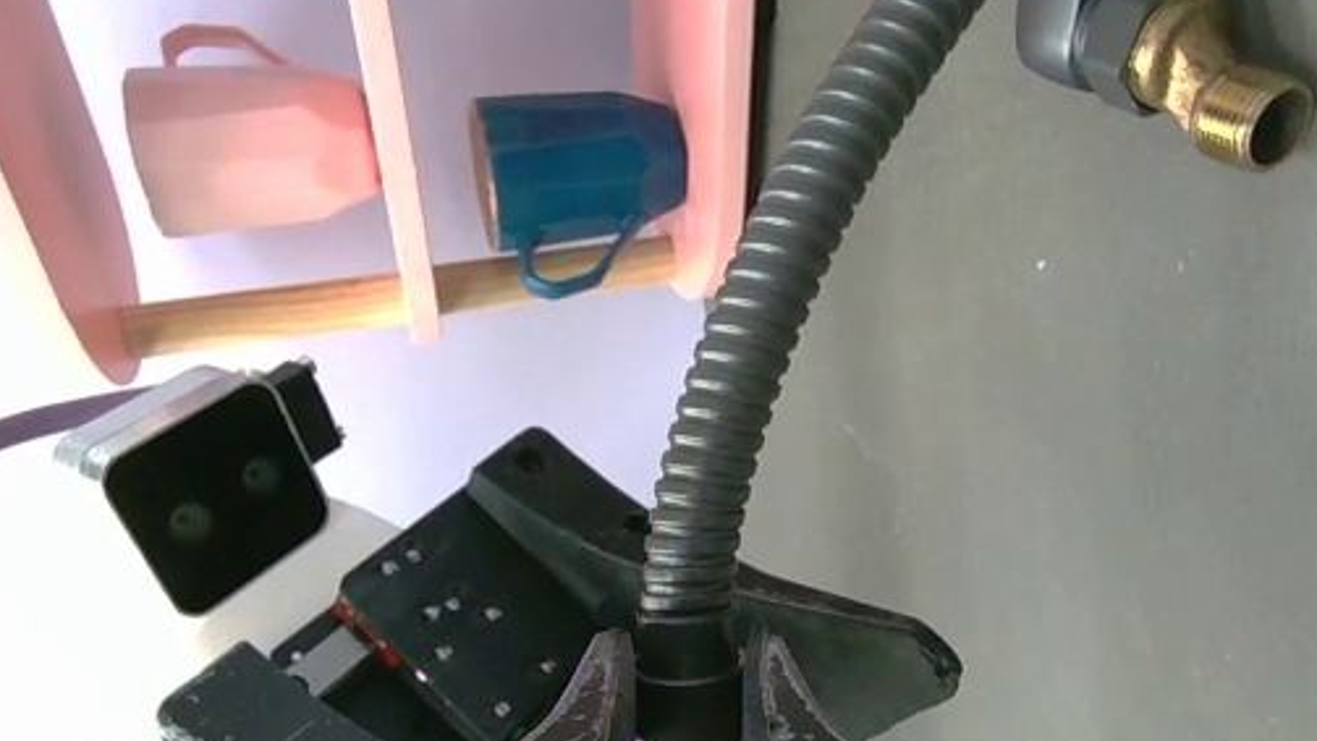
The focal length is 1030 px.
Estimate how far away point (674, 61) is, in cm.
56.8
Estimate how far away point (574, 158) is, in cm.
54.9
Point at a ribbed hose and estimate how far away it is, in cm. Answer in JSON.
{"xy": [737, 401], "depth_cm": 14.0}
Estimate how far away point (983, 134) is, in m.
0.344
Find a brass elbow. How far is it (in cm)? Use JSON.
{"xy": [1242, 113], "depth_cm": 21.5}
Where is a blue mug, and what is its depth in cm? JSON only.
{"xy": [574, 166], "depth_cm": 55.0}
